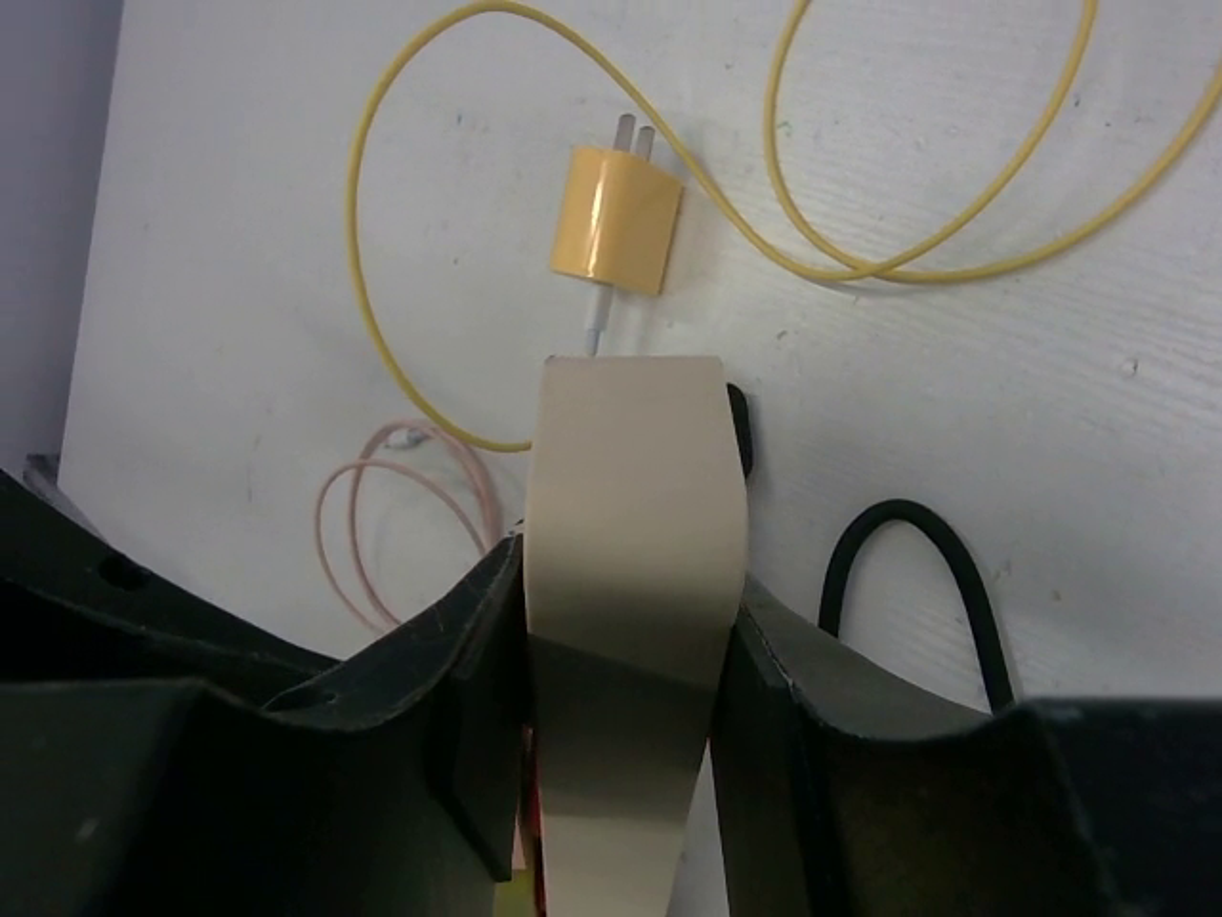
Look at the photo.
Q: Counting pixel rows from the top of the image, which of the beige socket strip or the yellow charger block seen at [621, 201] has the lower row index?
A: the yellow charger block
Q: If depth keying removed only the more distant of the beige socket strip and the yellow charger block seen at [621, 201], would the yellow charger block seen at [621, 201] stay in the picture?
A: no
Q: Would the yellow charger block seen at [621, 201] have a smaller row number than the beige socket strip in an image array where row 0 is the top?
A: yes
